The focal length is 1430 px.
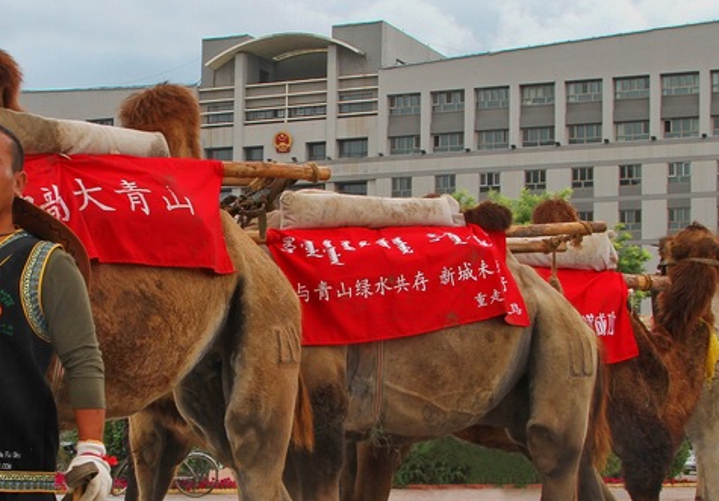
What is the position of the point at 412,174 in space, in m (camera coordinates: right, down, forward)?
(1.83, -2.64, 50.51)

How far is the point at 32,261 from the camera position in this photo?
4.32 metres

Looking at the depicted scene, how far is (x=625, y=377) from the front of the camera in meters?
9.22

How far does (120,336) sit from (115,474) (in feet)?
71.0

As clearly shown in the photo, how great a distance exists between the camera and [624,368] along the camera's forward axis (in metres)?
9.24

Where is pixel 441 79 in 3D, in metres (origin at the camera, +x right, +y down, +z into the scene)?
(2.70, -5.70, 48.38)

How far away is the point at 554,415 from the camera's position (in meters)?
7.89

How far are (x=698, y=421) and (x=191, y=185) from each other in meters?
5.00

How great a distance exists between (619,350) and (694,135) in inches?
1725

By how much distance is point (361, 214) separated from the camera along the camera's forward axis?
25.5 ft

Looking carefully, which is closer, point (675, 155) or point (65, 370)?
point (65, 370)

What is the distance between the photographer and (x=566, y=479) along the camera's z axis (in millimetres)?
7785

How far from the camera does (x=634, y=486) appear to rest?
356 inches

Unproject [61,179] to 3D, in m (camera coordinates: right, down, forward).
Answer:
(-1.12, -0.27, 5.33)

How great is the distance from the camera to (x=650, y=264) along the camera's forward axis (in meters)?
52.7

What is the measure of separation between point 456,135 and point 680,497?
25.7 m

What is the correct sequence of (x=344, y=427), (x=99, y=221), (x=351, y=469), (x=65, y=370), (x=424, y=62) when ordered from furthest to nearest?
(x=424, y=62) > (x=351, y=469) > (x=344, y=427) > (x=99, y=221) > (x=65, y=370)

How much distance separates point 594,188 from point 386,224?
49757mm

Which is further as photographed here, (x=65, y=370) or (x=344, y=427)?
(x=344, y=427)

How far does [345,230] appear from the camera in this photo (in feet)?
25.1

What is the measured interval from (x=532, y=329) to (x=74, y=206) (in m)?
3.53

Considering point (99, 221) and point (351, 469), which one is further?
point (351, 469)

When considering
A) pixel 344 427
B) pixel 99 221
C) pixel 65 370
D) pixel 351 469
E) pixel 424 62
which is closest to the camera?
pixel 65 370
